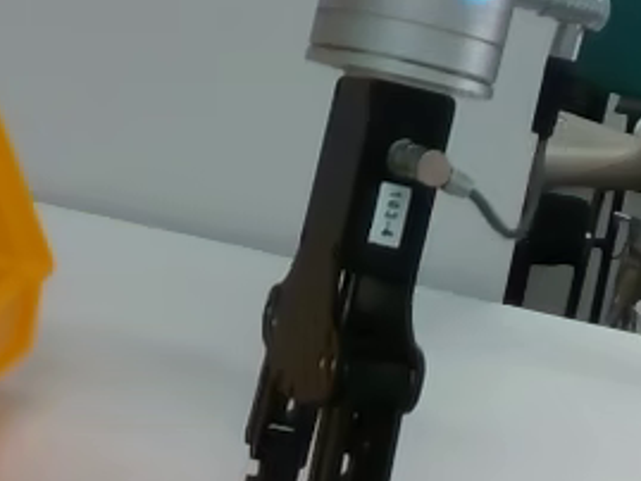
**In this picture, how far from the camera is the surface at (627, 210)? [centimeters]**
255.2 cm

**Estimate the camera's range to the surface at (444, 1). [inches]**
15.7 in

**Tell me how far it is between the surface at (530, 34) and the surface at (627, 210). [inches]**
69.1 in

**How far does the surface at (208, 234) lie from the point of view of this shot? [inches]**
35.5 in

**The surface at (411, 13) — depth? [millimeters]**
400 mm

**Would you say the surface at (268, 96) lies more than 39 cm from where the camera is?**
yes

